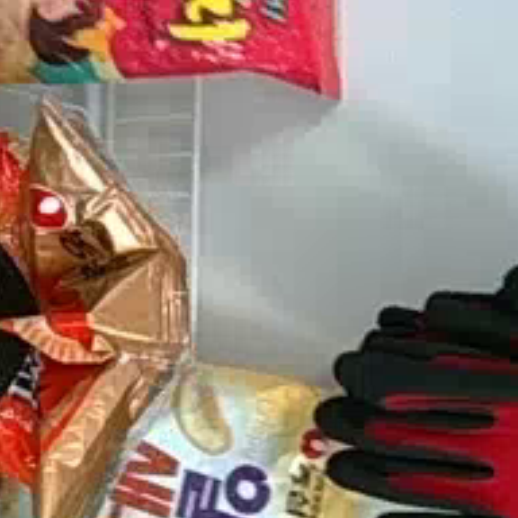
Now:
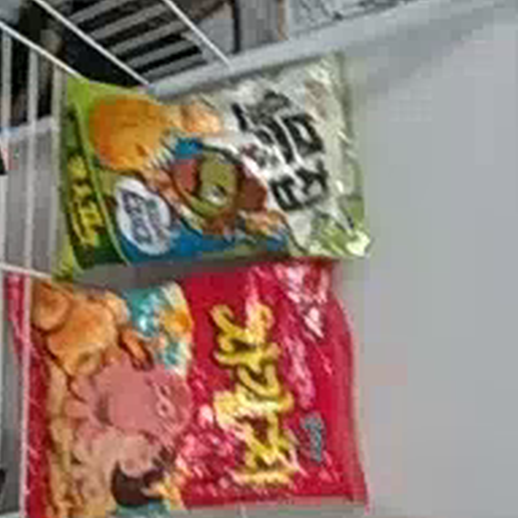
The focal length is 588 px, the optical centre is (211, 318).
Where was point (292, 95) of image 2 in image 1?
out of view
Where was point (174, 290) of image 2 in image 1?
out of view
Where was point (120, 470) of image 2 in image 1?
[38, 13]
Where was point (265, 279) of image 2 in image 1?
out of view
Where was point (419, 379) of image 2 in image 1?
out of view
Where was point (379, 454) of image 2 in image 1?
[359, 38]
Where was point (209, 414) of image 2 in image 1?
out of view
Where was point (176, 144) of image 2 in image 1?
out of view
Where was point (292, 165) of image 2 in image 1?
out of view
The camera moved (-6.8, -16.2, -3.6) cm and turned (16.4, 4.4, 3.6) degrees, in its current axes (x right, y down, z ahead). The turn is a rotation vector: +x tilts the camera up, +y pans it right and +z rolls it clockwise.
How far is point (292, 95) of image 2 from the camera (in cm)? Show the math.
Match in image 1: out of view, so can't triangulate
Depth ≈ 43.1 cm
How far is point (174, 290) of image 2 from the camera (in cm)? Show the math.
Match in image 1: out of view, so can't triangulate
Depth ≈ 40.8 cm
